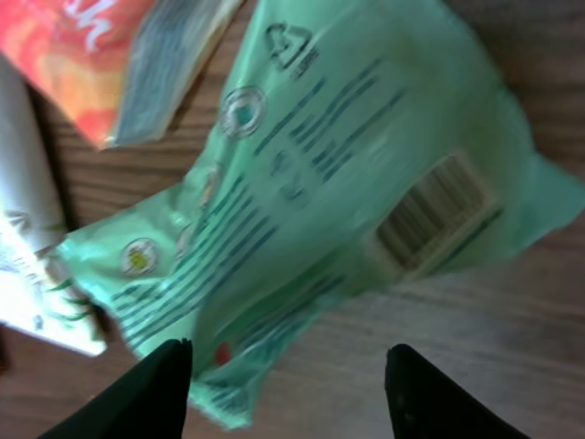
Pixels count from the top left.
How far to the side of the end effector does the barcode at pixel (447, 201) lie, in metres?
0.033 m right, roughly.
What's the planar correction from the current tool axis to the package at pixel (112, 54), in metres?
Move the gripper 0.041 m left and 0.068 m up.
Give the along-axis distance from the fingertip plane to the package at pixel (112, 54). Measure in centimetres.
It's 2.6 cm.
